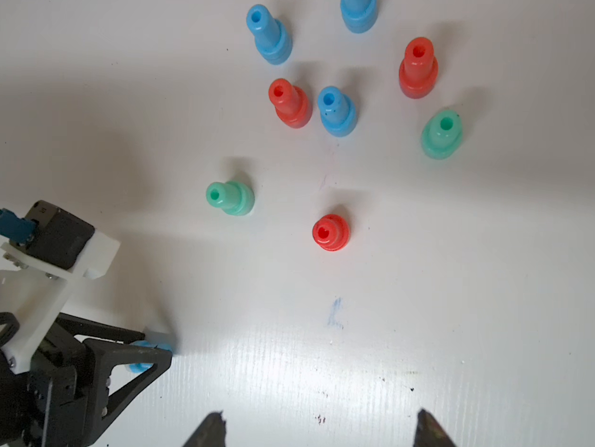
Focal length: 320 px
Is moving up or moving down in the wrist cam view what aims the gripper at the small green plastic stamp at x=441, y=136?
=> up
Is it a move to the right to line the TCP up with the small green plastic stamp at x=441, y=136? Answer yes or no.
=> yes
From the camera, how far is the small green plastic stamp at x=441, y=136?
=> approx. 0.198 m
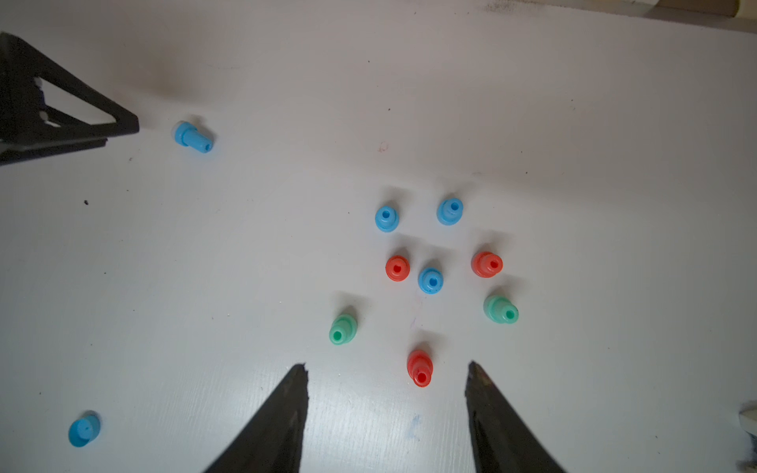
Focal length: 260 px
Is it a move to the right to line the TCP up with the small green plastic stamp at x=343, y=332? Answer yes or no.
=> no
From the camera, how far is the blue cap at x=450, y=209?
=> approx. 0.265 m
